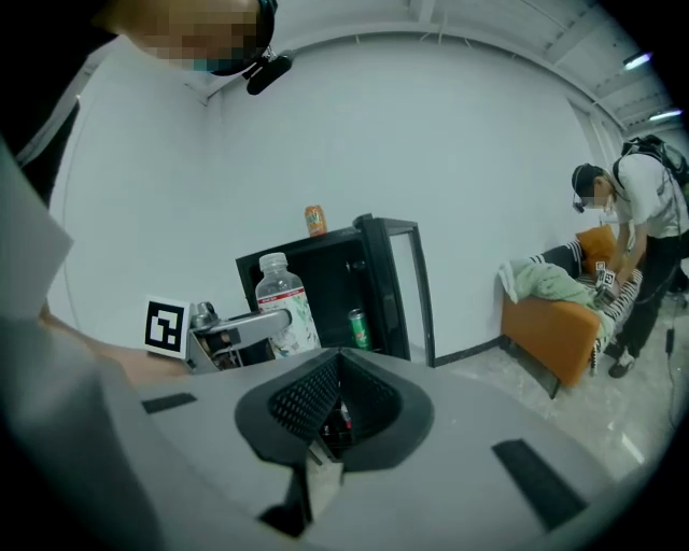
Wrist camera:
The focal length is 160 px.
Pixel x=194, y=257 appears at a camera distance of 83.3 centimeters.
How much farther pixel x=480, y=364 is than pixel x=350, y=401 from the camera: 77.7 centimeters.
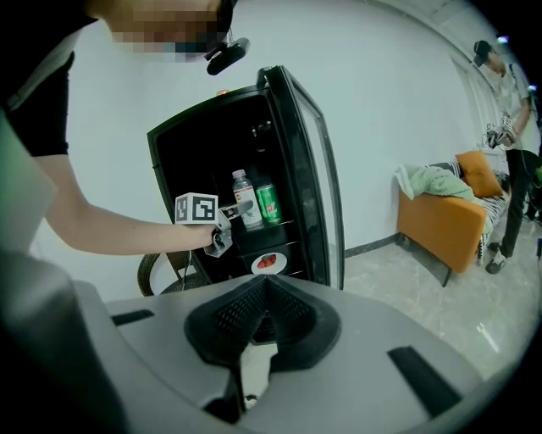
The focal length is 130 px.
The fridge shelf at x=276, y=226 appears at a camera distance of 38.6 centimeters.
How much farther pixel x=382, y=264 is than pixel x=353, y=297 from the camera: 73.1 centimeters.
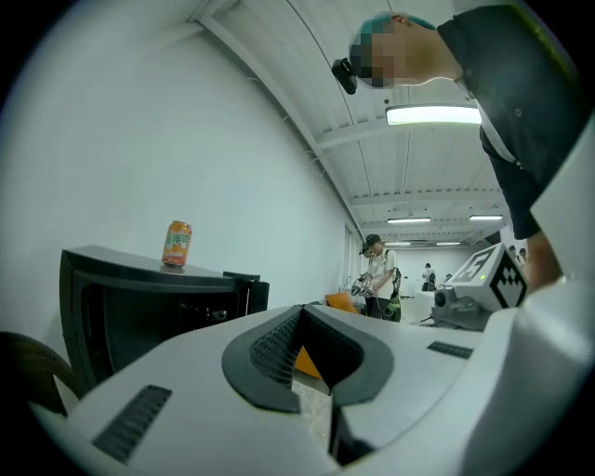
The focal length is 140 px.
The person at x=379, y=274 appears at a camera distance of 159.9 centimeters.
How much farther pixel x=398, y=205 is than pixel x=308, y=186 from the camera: 133.6 centimeters.
